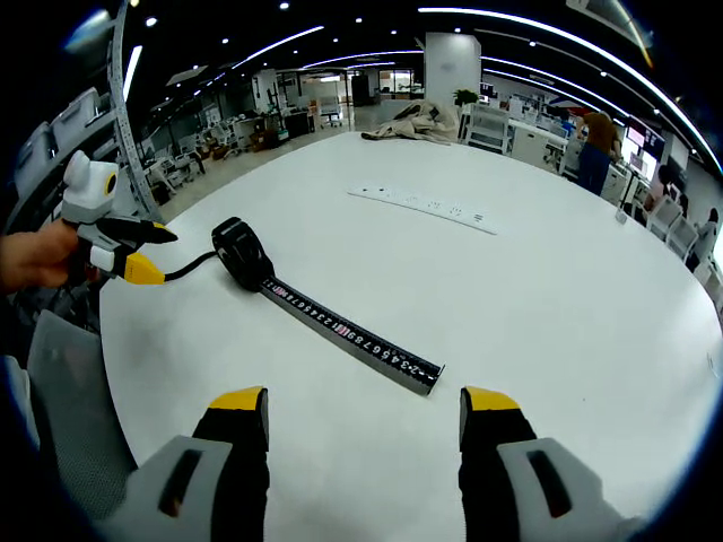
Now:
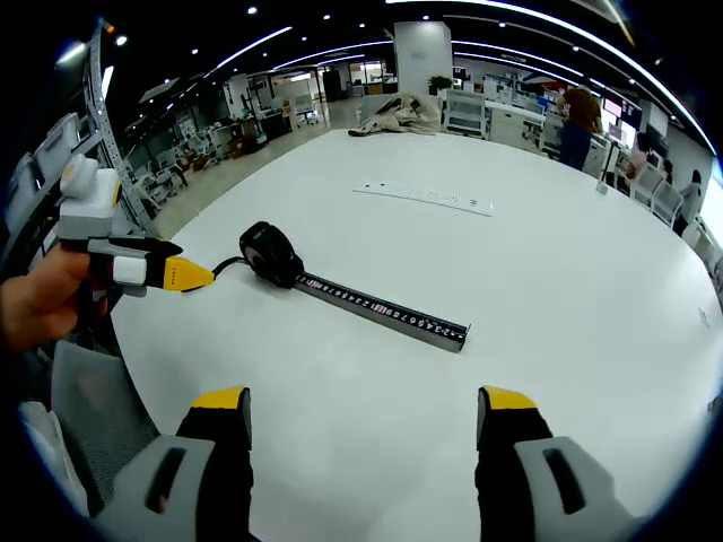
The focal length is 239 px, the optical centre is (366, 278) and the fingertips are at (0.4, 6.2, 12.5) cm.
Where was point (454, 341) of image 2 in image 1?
[421, 382]
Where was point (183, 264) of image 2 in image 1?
[139, 263]
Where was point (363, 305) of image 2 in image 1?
[324, 323]
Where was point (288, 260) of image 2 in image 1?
[255, 260]
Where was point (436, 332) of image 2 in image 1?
[402, 368]
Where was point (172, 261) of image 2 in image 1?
[131, 259]
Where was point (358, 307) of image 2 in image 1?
[319, 325]
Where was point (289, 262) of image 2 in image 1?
[256, 263]
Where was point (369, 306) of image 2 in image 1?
[331, 325]
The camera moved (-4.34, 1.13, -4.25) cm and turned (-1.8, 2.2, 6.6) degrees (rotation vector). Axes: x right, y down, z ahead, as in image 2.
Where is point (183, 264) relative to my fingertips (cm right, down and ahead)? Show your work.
Same point in image 1: (139, 263)
Lens distortion: too large to triangulate
Depth by eye ~ 16.8 cm
Right of the camera ~ -16.3 cm
Down from the camera ~ -1.3 cm
Offset = (right, down, depth) - fingertips = (-16.3, -1.3, 16.8) - (0.4, 6.2, 12.5) = (-16.7, -7.5, 4.3) cm
Between the fingers? no
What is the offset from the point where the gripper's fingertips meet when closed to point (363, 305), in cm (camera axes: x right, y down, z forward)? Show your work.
Same point in image 1: (324, 323)
Lens distortion: small
Corrected for the turn = (324, 323) rotated by (1.8, -2.2, -6.6) degrees = (320, 321)
Disparity in x = 320 - 363 = -43 px
Pixels from centre = 320 - 366 = -46 px
Depth = (focal length * move right - pixels from centre * move ahead) / disparity = (239 * (-4.34) - (-46) * (-4.25)) / (-43) = (-1037.26 - 195.5) / (-43) = -1232.76 / (-43) = 28.7 cm
Right of the camera = (x - centre x) * depth / focal length = (363 - 366) * 28.7 / 239 = -0.4 cm
Down from the camera = (y - centre y) * depth / focal length = (305 - 278) * 28.7 / 239 = 3.2 cm
Offset = (right, down, depth) - fingertips = (-0.4, 3.2, 28.7) - (0.4, 6.2, 12.5) = (-0.8, -3.0, 16.2) cm
Between the fingers? no
